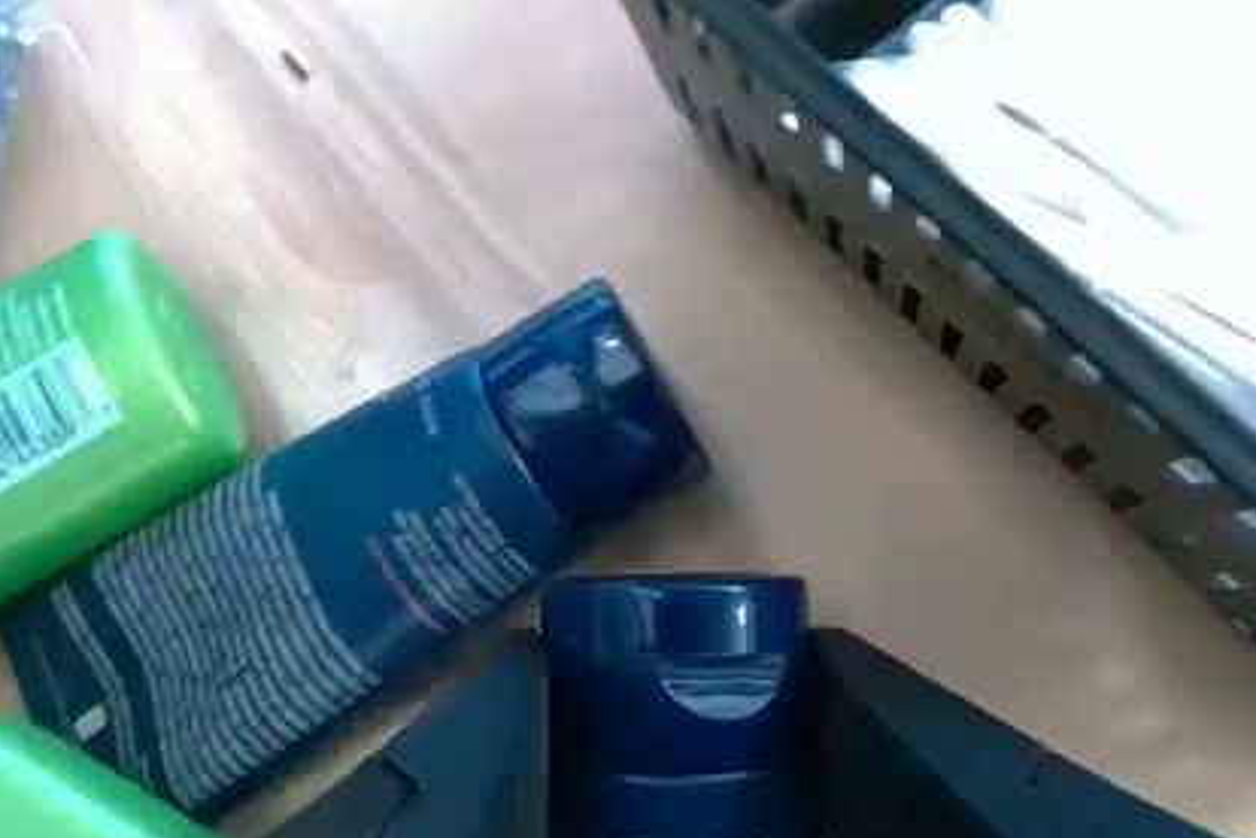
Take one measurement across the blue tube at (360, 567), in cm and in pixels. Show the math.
Actual size ~ 3.3 cm
Opposite edges: (288, 445), (420, 670)
Apparent size = sqrt((420 - 288)**2 + (670 - 445)**2) = 261 px
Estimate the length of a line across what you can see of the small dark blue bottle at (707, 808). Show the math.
Actual size ~ 2.4 cm
Opposite edges: (558, 810), (815, 808)
Apparent size = sqrt((815 - 558)**2 + (810 - 808)**2) = 257 px
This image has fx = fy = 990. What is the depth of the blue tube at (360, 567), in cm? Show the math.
Distance from the camera = focal length * actual size / apparent size = 990 * 3.3 / 261 = 12.5 cm
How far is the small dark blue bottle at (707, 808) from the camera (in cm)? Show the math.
Distance from the camera = focal length * actual size / apparent size = 990 * 2.4 / 257 = 9.2 cm
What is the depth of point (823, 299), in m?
0.139
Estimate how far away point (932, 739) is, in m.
0.076
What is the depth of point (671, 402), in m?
0.114
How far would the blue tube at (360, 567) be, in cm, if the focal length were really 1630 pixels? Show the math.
Distance from the camera = focal length * actual size / apparent size = 1630 * 3.3 / 261 = 20.6 cm
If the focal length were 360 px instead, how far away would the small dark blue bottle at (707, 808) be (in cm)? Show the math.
Distance from the camera = focal length * actual size / apparent size = 360 * 2.4 / 257 = 3.4 cm
